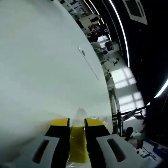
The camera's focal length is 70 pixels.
Query: Could you check which is nearer to the camera, the surface at 119,36 or the surface at 60,107?
Result: the surface at 60,107
Query: Next, the distance between the surface at 22,59 and the surface at 62,109.
Result: 11.3 centimetres
Query: How much farther into the scene does the surface at 62,109 lie than the tabletop at 27,70?
Result: 4.6 centimetres
Query: Depth reading at the surface at 123,47?
Result: 467.1 centimetres
Query: please estimate depth for the surface at 60,122
Result: 9.0 centimetres
